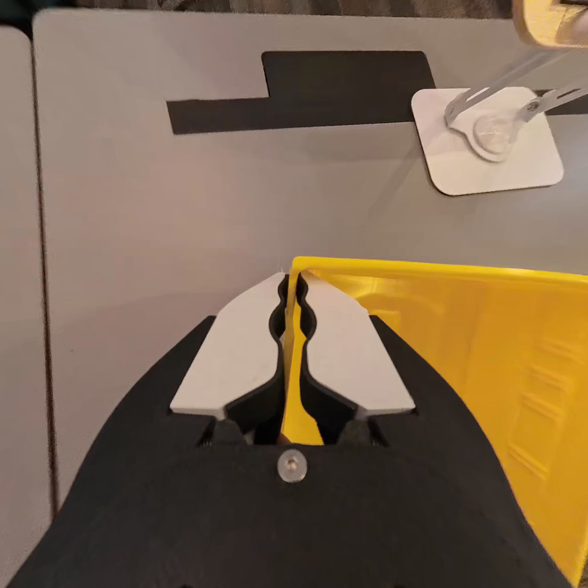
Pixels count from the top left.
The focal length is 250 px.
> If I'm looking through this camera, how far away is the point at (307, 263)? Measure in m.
0.113 metres
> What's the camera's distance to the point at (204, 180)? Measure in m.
0.299 metres
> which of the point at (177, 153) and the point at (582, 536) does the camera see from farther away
the point at (177, 153)
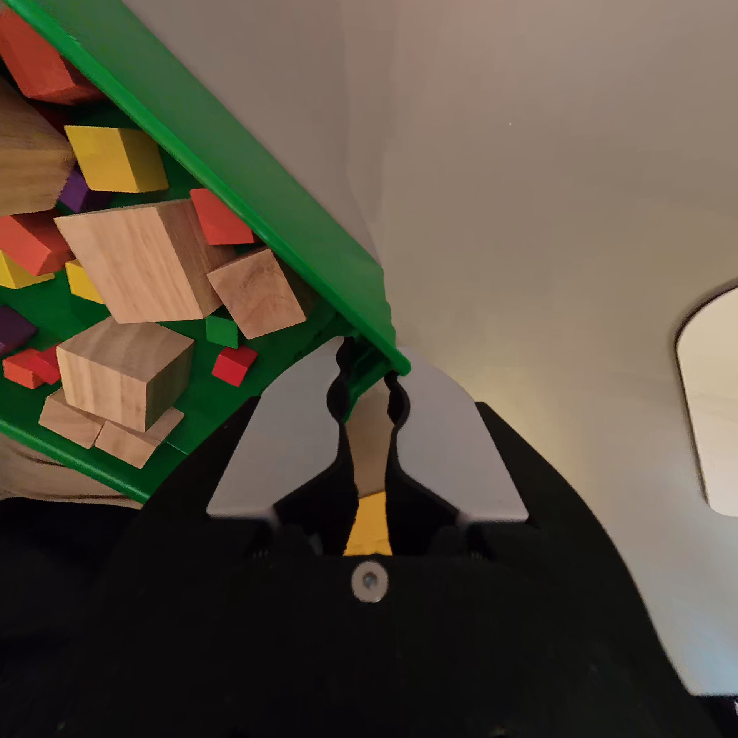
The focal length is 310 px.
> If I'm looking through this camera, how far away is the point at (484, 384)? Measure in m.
0.222 metres
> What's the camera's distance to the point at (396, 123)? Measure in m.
0.146 metres
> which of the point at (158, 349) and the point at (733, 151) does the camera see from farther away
the point at (158, 349)
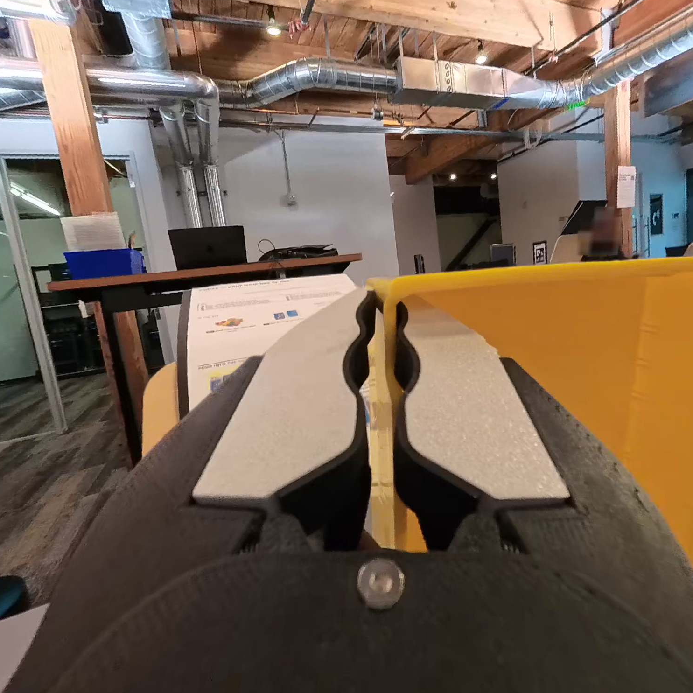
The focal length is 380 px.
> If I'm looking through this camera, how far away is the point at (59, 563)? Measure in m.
1.847 metres
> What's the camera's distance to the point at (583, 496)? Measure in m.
0.061 metres
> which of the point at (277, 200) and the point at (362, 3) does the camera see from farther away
the point at (277, 200)
